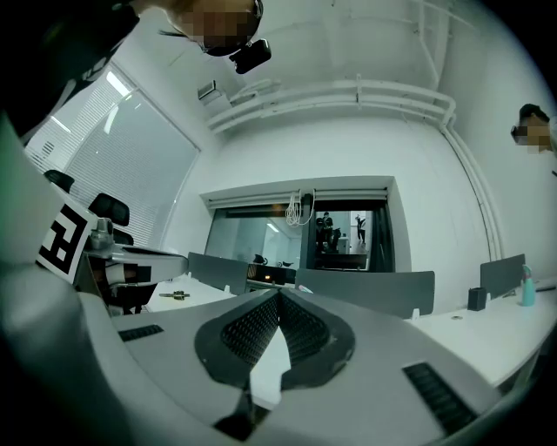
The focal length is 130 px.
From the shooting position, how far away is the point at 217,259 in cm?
101.0

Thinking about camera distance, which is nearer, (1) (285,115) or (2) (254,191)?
(2) (254,191)

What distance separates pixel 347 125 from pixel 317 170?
80.3cm

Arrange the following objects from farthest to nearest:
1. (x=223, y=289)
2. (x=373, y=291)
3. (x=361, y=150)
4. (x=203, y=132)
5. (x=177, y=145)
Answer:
(x=203, y=132) > (x=177, y=145) > (x=361, y=150) > (x=223, y=289) > (x=373, y=291)

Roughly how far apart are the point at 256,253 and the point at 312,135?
1584mm

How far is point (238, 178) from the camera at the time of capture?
1.417 m

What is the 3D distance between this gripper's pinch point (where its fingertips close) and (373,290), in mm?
715

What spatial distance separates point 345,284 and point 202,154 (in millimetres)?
2136

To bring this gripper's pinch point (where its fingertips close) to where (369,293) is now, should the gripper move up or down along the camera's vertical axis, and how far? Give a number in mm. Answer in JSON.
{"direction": "down", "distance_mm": 300}

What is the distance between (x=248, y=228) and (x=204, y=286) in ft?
3.234

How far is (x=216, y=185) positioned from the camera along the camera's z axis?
4.955 ft

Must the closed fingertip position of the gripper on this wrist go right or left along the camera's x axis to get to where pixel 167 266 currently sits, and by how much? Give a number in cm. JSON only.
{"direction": "left", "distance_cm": 12.0}

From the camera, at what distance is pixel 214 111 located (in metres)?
1.544

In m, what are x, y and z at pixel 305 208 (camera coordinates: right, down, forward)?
(0.259, -0.159, 1.274)

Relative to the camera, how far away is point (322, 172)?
42.47 inches

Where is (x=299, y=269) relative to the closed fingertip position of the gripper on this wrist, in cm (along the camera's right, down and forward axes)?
(12.8, 20.6, 62.6)

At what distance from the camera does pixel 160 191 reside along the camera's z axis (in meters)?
1.130

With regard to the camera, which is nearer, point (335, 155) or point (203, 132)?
point (335, 155)

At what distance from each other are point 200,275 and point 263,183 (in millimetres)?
1043

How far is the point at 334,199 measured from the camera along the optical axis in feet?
3.871

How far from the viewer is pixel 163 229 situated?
1182mm

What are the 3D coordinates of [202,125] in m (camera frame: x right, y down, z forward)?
(-1.100, -1.438, 1.466)

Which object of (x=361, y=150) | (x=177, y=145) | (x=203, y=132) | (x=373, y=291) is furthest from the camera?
(x=203, y=132)

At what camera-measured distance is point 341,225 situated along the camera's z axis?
4.748ft

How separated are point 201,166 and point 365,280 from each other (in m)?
2.104

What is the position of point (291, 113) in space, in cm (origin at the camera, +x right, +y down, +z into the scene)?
(18.5, -166.9, 162.5)

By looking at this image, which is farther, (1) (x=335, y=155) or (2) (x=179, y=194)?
(2) (x=179, y=194)
